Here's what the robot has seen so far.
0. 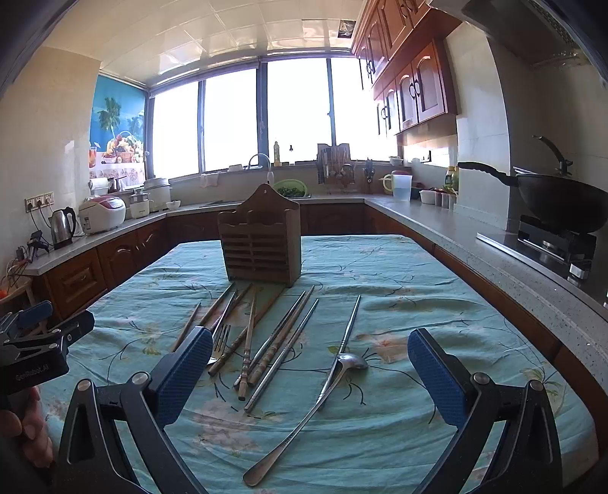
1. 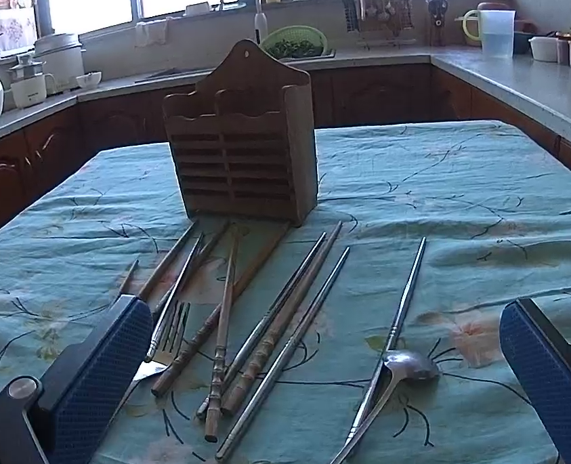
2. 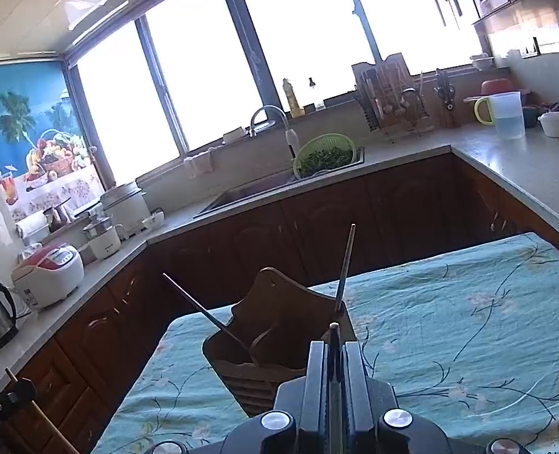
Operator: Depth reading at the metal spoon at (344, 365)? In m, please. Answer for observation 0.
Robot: approximately 0.223 m
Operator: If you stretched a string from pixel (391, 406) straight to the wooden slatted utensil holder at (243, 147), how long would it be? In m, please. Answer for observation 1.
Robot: approximately 0.277 m
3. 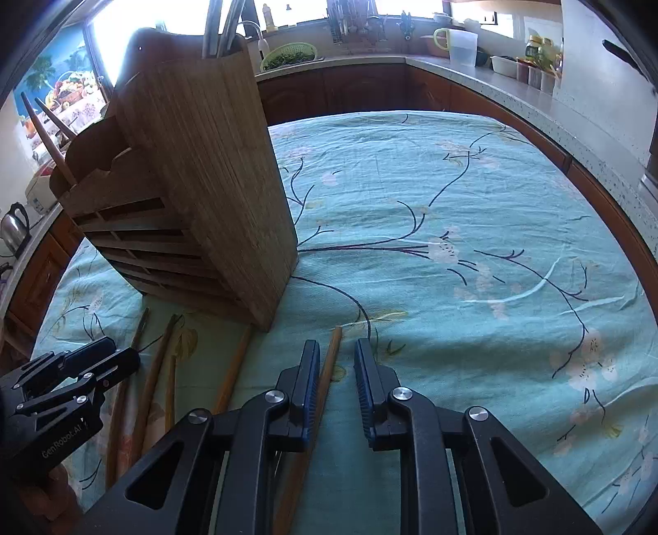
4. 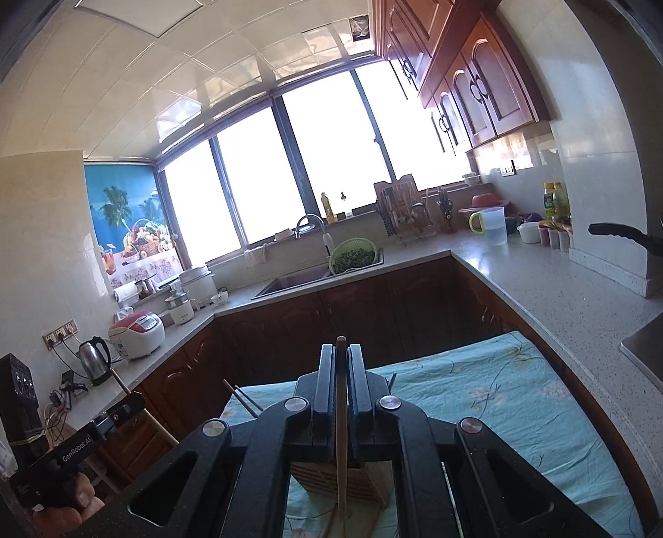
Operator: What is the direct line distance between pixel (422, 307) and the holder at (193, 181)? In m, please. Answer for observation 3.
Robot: approximately 0.124 m
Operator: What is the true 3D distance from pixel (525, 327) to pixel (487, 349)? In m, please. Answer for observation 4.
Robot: approximately 0.133 m
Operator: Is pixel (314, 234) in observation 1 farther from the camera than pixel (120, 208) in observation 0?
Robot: no
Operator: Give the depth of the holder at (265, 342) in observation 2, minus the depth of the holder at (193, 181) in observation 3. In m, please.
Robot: 0.252 m
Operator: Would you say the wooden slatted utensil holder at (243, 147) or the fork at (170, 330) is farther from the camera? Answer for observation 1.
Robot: the wooden slatted utensil holder
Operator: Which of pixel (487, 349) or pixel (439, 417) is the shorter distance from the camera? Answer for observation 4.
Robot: pixel (439, 417)
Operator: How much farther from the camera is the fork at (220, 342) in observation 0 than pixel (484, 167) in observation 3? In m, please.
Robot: 0.065 m
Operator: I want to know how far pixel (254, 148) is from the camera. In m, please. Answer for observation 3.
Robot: approximately 0.096 m
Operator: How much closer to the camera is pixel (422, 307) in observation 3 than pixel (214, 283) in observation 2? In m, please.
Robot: 1.493 m
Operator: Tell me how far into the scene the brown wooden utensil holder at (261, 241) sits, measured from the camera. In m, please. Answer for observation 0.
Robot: approximately 0.406 m
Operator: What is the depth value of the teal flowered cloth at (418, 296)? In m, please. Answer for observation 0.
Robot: approximately 0.349 m
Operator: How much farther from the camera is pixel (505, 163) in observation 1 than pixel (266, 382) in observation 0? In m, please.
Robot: 0.274 m
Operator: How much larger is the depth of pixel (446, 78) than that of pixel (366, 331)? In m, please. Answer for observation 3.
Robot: approximately 0.344 m
